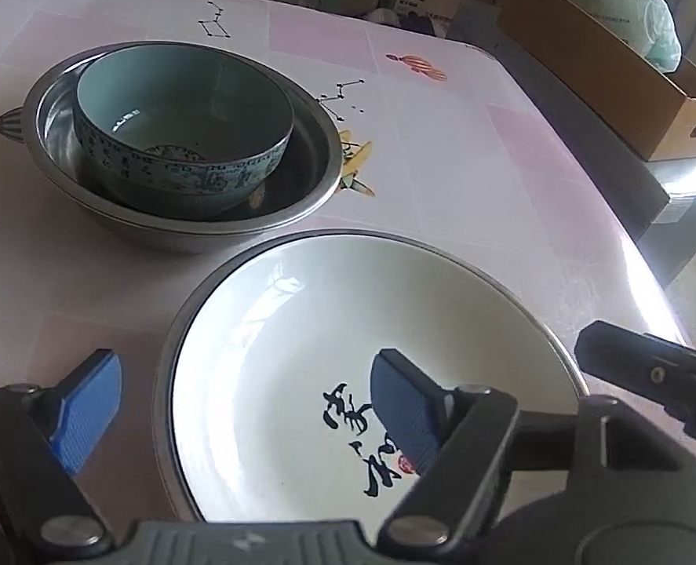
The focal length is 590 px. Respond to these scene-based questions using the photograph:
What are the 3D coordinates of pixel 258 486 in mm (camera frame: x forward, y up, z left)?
(212, -78, 32)

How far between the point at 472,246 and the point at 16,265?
0.270 m

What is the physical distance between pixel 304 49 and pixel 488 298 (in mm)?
312

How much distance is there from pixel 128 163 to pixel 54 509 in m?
0.211

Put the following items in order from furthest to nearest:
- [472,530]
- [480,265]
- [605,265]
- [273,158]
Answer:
1. [605,265]
2. [480,265]
3. [273,158]
4. [472,530]

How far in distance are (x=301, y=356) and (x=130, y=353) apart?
0.075m

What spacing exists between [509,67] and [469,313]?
0.805 meters

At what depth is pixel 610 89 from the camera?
2.642ft

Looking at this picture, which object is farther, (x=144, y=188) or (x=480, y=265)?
(x=480, y=265)

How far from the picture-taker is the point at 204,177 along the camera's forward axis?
10.06 inches

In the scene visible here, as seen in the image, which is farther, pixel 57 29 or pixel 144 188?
pixel 57 29

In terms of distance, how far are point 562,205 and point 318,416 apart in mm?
302

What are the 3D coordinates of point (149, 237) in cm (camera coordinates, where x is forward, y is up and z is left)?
(25.7, 2.0, 9.1)

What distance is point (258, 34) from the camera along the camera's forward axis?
0.482 metres

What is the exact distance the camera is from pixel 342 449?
9.27 inches

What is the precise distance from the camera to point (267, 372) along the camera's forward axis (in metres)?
0.246

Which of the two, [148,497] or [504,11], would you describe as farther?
[504,11]

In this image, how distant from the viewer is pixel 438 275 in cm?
28.8

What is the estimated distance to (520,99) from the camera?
0.570 meters

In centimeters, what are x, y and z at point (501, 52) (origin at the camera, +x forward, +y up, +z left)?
(96.4, 39.8, -28.5)

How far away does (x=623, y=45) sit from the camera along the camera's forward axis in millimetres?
762

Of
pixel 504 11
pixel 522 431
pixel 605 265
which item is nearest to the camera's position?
pixel 522 431

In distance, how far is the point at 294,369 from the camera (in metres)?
0.252
